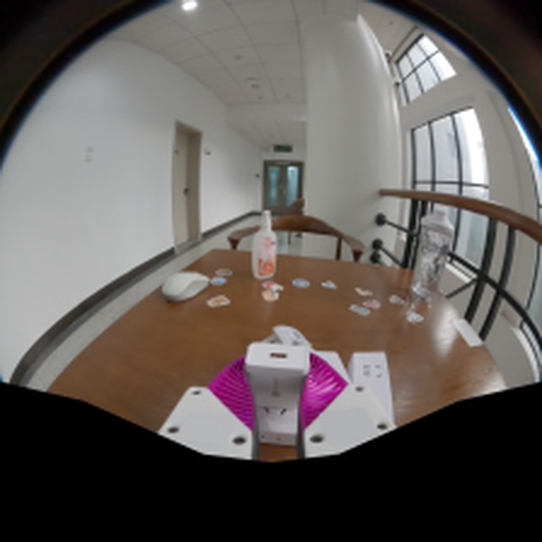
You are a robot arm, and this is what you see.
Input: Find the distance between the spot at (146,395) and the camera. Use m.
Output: about 0.170 m
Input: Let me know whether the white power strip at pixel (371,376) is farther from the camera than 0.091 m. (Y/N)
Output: Y
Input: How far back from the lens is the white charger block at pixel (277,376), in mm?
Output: about 121 mm
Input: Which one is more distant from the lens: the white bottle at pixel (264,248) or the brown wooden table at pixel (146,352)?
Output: the white bottle
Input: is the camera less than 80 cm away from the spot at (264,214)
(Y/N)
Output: Y
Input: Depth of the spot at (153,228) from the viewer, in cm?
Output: about 242.2 cm
